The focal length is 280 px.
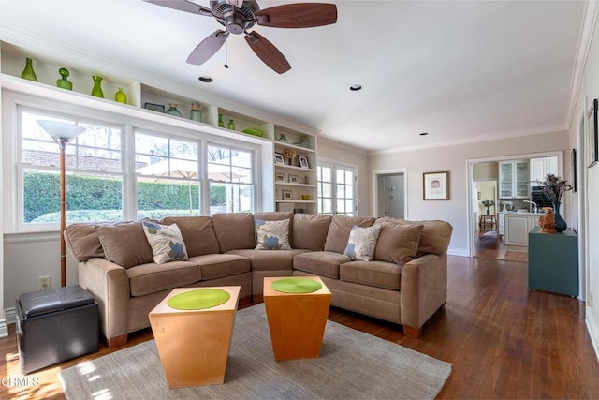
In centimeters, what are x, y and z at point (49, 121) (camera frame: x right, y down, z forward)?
(-202, -63, 223)

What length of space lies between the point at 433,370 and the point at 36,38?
384 cm

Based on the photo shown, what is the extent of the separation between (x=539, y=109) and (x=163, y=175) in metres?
5.09

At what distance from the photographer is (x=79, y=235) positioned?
2400 mm

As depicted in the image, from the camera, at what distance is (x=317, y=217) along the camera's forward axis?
3529 millimetres

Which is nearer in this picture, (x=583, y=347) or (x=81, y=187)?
(x=583, y=347)

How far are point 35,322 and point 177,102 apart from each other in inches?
104

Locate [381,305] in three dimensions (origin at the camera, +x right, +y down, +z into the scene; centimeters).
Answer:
(69, 90, 234)

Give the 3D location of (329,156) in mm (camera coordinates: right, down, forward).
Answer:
(639, -904, 5805)

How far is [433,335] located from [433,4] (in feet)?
7.96

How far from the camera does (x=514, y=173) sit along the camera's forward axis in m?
7.40

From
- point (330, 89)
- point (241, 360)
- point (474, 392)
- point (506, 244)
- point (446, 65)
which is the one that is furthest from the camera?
point (506, 244)

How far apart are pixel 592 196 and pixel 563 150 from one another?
341cm

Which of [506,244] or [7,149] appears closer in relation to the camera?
[7,149]

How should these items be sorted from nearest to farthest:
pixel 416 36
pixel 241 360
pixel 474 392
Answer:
pixel 474 392 < pixel 241 360 < pixel 416 36

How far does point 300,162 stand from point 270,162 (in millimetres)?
781

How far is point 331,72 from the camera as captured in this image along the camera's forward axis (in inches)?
111

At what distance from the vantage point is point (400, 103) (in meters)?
3.62

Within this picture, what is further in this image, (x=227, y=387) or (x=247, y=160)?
(x=247, y=160)

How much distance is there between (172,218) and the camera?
306 cm

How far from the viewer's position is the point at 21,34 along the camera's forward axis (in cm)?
218

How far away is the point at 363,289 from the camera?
8.05 feet

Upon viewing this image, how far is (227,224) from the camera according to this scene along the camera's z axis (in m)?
3.48
